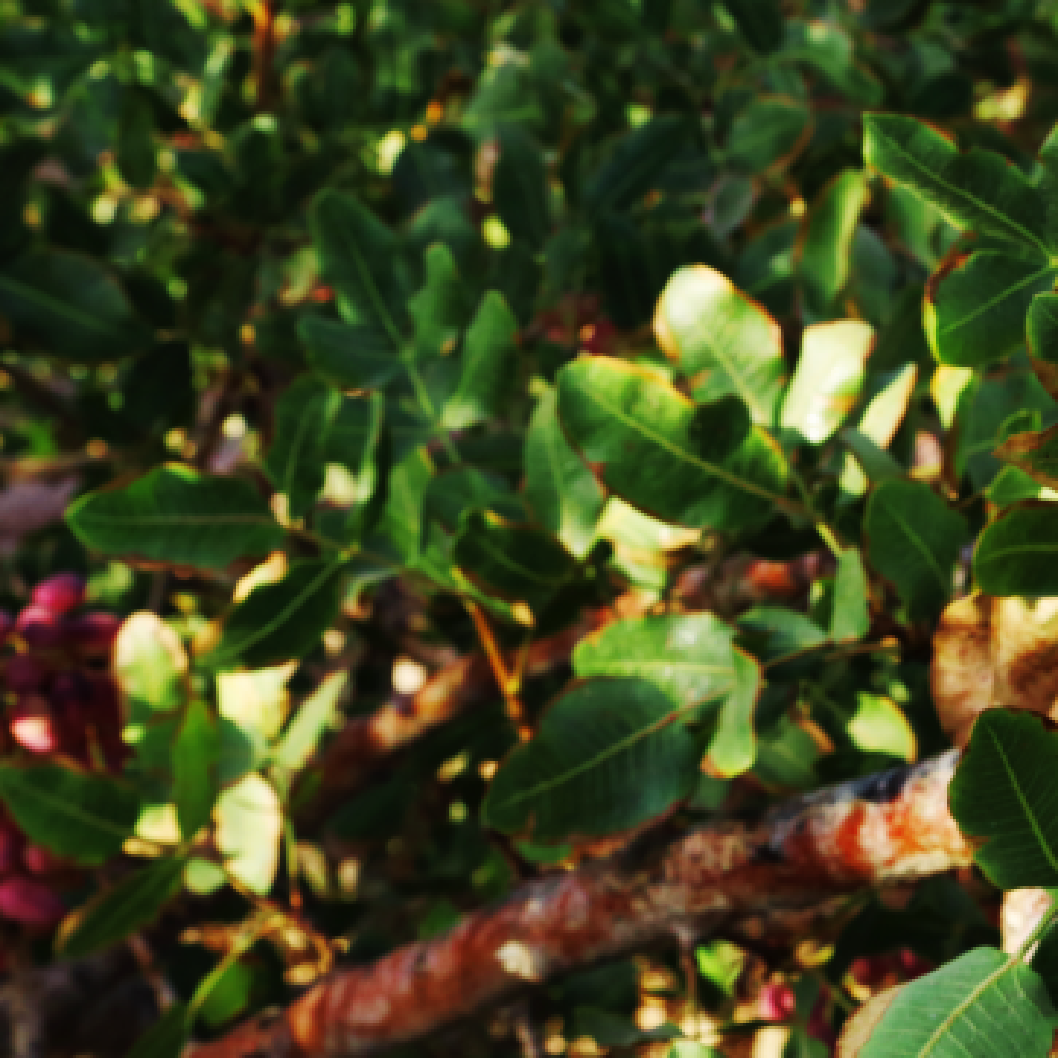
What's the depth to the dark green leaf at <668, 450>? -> ~17.4 in.
